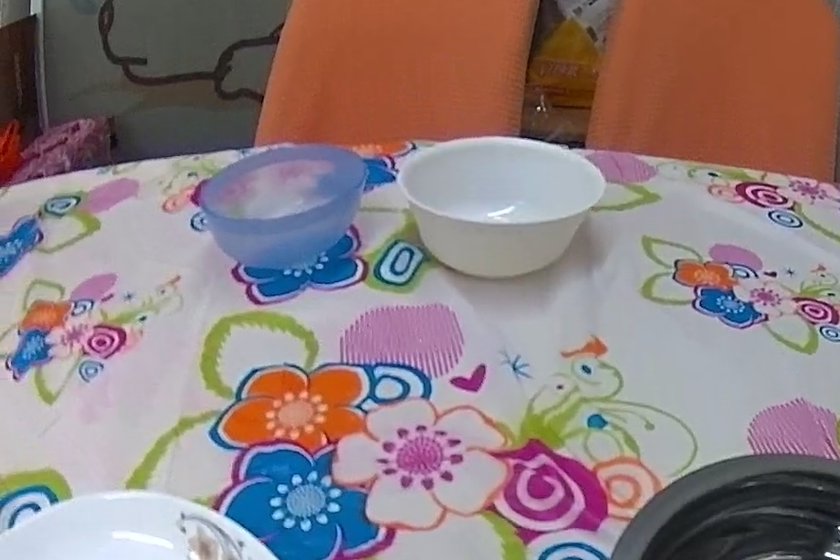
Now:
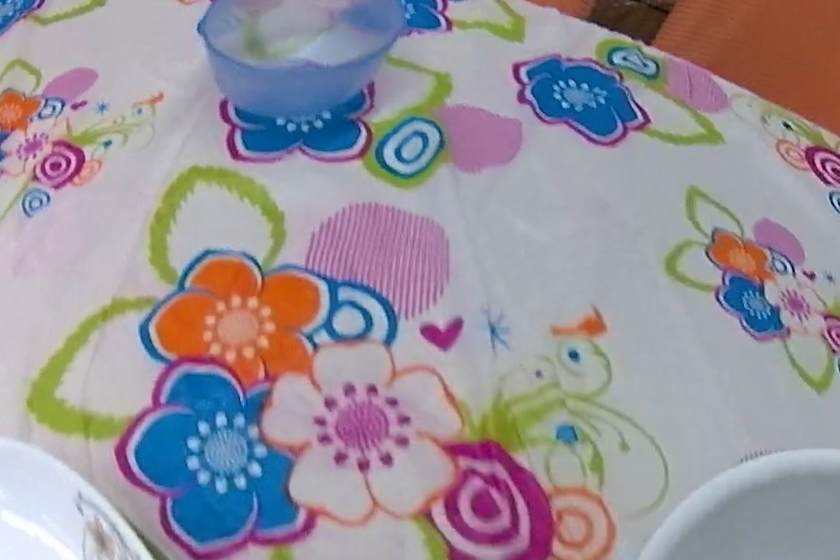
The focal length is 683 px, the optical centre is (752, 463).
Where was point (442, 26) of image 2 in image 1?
[396, 177]
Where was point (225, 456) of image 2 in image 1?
[305, 504]
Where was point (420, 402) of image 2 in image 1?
[465, 428]
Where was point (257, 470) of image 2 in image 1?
[335, 507]
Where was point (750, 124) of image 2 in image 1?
[680, 181]
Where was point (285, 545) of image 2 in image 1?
[371, 556]
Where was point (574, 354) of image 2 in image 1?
[586, 369]
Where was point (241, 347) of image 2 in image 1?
[302, 426]
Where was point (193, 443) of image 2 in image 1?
[275, 501]
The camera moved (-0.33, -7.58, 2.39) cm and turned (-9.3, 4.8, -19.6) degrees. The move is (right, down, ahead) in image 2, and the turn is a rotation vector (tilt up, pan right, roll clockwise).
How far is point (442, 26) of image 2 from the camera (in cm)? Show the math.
Same point in image 1: (396, 177)
Lens distortion: too large to triangulate
Depth ≈ 30.8 cm
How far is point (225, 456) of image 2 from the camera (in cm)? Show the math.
Same point in image 1: (305, 504)
Lens distortion: too large to triangulate
Depth ≈ 17.2 cm
